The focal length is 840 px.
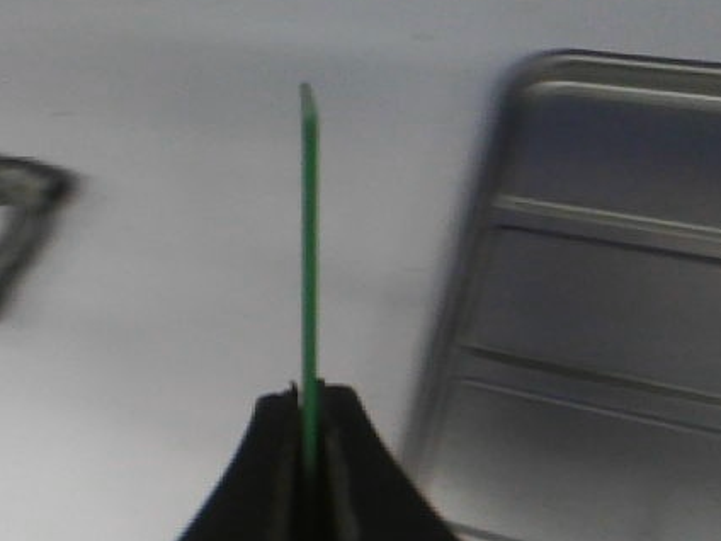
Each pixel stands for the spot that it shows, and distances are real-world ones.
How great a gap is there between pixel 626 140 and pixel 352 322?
94 mm

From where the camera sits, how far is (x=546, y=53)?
253mm

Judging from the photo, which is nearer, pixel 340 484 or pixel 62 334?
pixel 340 484

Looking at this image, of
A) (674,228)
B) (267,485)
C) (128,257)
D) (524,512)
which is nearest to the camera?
(267,485)

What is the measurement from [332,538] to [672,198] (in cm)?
18.1

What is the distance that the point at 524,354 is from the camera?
22.9 cm

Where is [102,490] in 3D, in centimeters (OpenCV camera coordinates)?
(-7.2, 6.2, 23.5)

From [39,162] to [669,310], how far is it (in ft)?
0.661

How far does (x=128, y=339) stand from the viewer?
0.820ft

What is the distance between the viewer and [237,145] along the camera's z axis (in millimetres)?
269

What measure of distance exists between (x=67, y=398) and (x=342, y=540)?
0.186 metres

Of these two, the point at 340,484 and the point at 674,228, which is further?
the point at 674,228

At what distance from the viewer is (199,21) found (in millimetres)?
290

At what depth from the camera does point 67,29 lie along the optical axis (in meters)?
0.298

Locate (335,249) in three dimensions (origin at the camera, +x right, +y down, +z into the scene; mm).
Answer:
(-7, -6, 251)

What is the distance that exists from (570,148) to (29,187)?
0.550 ft

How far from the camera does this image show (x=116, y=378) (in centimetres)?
24.6

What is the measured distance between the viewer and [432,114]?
0.860ft

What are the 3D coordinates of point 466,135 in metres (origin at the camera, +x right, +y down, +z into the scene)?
(0.032, -0.041, 0.258)

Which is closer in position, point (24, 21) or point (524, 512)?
point (524, 512)

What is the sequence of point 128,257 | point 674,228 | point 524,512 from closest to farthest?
point 524,512
point 674,228
point 128,257

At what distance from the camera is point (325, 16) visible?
11.11 inches

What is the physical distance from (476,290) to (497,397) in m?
0.030
